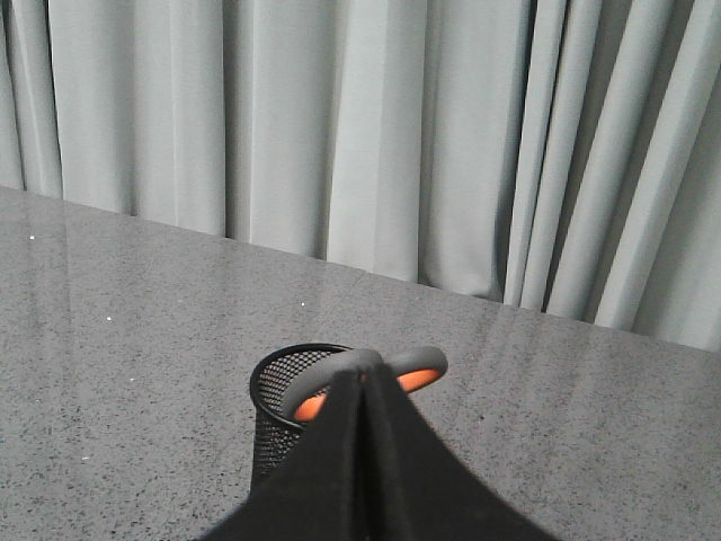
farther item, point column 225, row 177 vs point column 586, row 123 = point column 225, row 177
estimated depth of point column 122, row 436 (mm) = 401
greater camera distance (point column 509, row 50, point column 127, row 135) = point column 127, row 135
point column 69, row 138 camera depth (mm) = 822
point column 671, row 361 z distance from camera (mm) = 624
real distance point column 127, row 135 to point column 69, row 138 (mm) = 91
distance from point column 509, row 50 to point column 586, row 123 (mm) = 126
